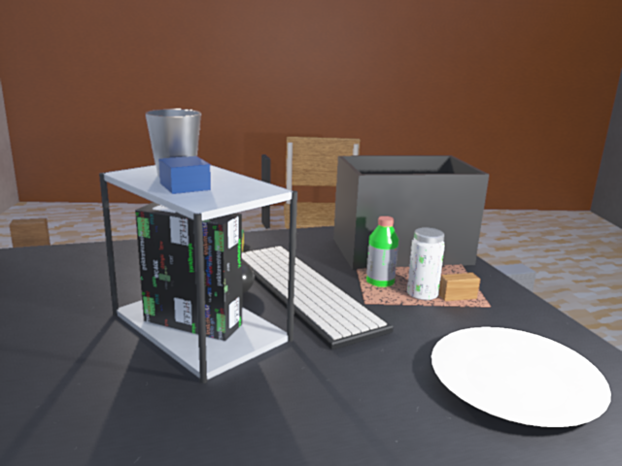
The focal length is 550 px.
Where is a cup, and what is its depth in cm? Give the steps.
Position in the image: (173, 133)
Opposite edges: (152, 143), (199, 135)
Apparent size = √((199 − 152)² + (143 − 135)²) = 48 px
Physical size ≈ 7.6 cm
Distance from the camera = focal length × physical size ÷ apparent size = 550 × 7.6 ÷ 48 = 87.1 cm
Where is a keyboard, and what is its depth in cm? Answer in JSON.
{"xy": [316, 299], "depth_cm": 106.1}
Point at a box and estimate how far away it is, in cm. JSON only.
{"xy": [177, 270], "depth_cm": 90.6}
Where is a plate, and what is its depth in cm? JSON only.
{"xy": [521, 377], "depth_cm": 86.3}
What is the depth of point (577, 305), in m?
3.145
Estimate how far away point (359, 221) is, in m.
1.205
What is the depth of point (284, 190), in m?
0.862
